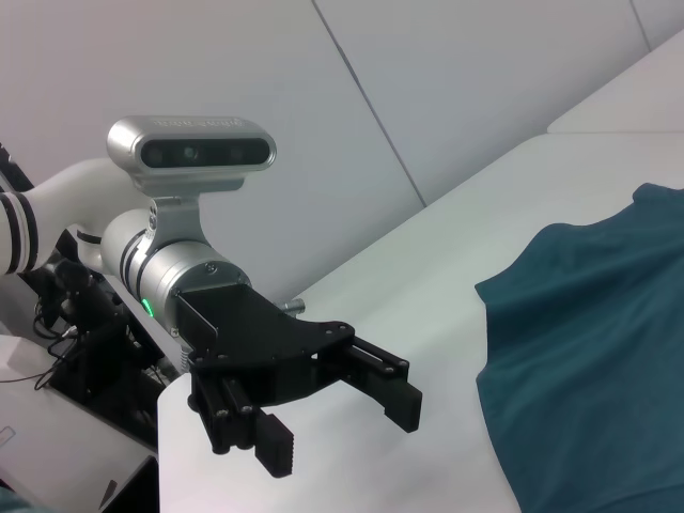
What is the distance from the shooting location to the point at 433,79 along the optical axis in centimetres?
89.0

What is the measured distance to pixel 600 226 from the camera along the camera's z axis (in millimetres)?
559

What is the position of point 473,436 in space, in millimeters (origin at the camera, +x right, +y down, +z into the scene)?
(82, 116, 426)

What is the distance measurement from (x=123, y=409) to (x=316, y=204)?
1.190m

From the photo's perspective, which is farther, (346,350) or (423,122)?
(423,122)

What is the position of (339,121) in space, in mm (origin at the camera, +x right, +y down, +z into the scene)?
(-12, -187, 876)

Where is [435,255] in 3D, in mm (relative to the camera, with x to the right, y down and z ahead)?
(98, -4, 723)

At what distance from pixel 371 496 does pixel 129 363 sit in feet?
4.867

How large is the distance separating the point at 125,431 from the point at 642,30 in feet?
5.226

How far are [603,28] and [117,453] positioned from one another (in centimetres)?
162.0

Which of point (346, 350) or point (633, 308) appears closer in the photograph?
point (346, 350)

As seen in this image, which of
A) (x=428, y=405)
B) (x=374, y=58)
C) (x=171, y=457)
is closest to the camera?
(x=428, y=405)

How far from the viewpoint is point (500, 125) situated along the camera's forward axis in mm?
931

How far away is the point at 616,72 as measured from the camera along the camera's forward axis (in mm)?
951

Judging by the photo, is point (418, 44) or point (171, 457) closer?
point (171, 457)

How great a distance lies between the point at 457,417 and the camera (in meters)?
0.453

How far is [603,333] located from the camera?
1.424 ft

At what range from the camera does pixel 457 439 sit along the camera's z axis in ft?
1.420

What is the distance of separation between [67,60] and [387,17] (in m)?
0.399

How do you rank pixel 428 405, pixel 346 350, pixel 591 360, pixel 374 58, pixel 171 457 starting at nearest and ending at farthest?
pixel 346 350 → pixel 591 360 → pixel 428 405 → pixel 171 457 → pixel 374 58

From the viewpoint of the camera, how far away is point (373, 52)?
2.827 feet

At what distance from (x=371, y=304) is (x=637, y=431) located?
15.10 inches

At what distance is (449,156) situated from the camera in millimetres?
927
